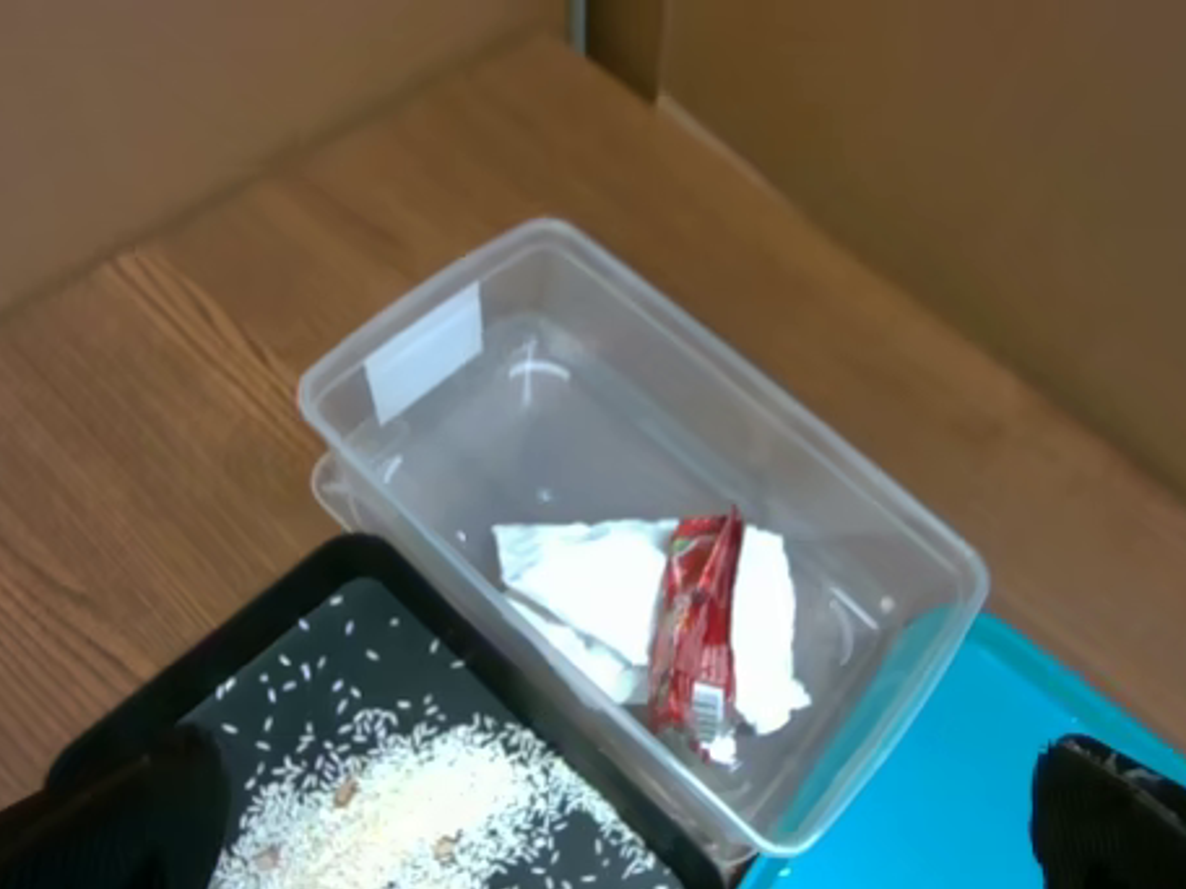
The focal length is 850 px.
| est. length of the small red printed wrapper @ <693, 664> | 0.119 m |
